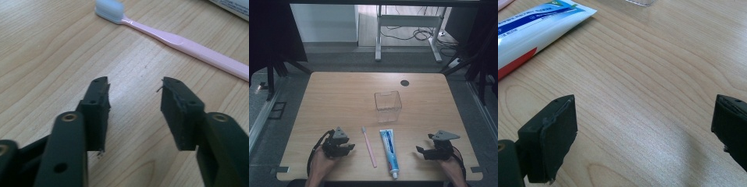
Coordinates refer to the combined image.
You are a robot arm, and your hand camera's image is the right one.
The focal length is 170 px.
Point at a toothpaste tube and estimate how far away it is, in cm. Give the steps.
Position in the image: (515, 35)
Endpoints: (506, 18), (531, 56)
Span in pixels = sqrt((531 - 506)^2 + (56 - 18)^2) = 45 px
Physical span ≈ 3.9 cm
Depth = focal length * physical span / span in pixels = 170 * 3.9 / 45 = 14.7 cm
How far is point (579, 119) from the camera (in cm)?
12.8
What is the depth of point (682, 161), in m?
0.111
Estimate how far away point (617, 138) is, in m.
0.120
